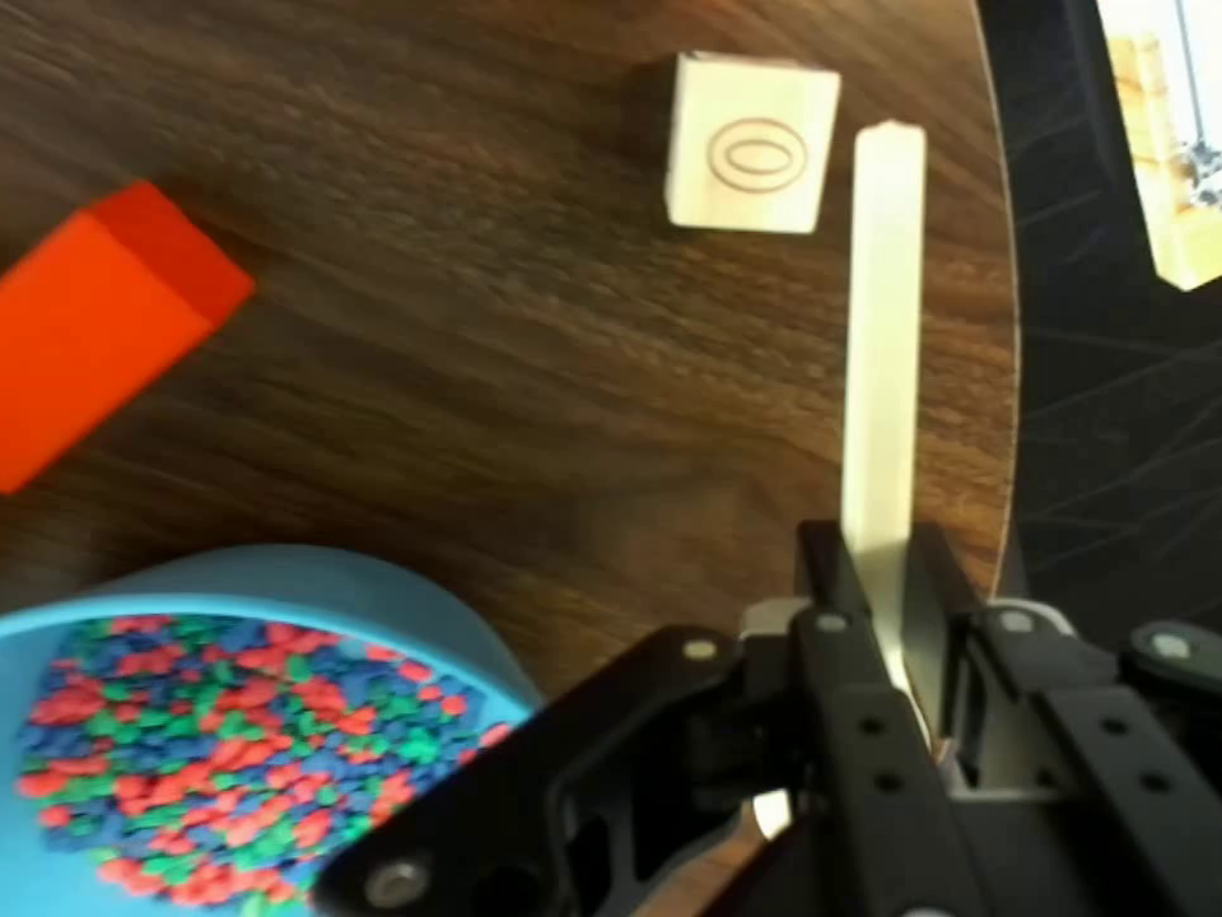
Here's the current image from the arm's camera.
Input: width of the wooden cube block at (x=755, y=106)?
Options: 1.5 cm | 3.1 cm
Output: 3.1 cm
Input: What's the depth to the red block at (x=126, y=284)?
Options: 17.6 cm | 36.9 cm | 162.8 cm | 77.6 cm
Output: 17.6 cm
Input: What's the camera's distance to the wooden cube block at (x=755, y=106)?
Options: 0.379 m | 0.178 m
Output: 0.178 m
